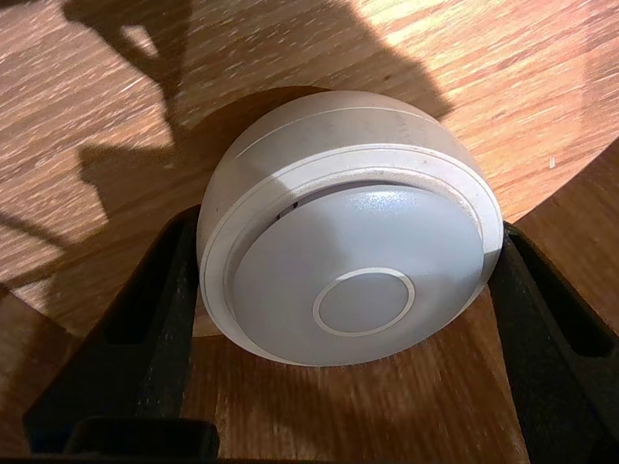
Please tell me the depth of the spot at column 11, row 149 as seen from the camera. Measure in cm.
about 13.0 cm
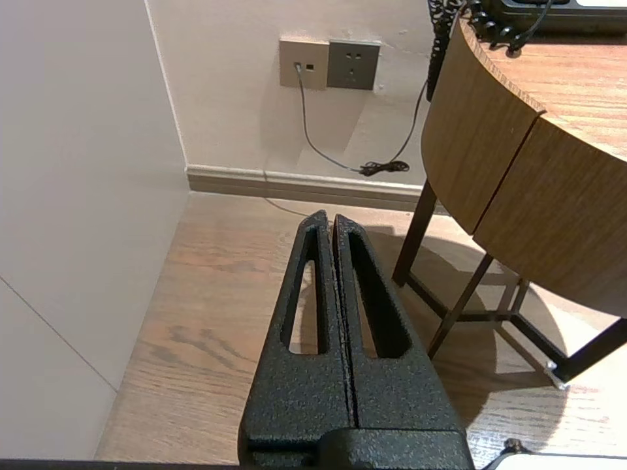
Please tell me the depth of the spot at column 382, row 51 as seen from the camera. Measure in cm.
about 72.4 cm
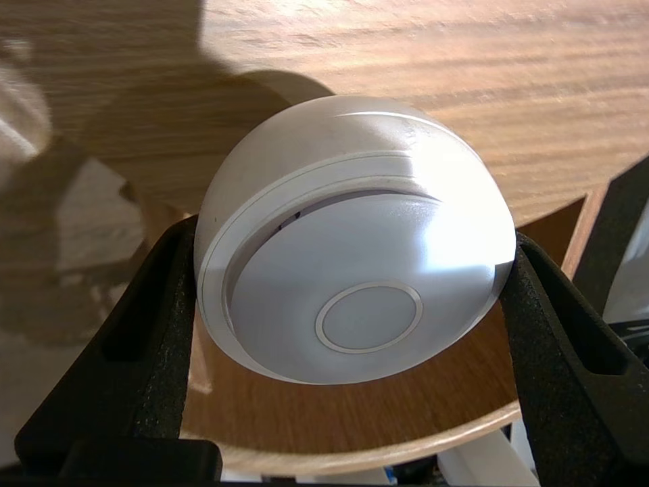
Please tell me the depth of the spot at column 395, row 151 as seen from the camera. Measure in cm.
about 9.0 cm
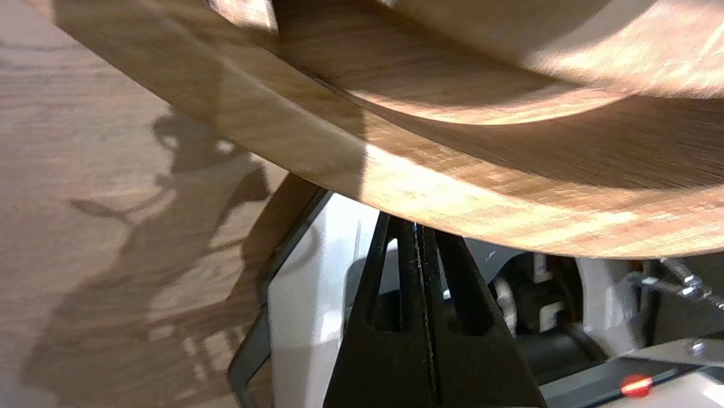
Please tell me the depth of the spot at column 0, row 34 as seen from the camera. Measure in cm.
about 54.8 cm
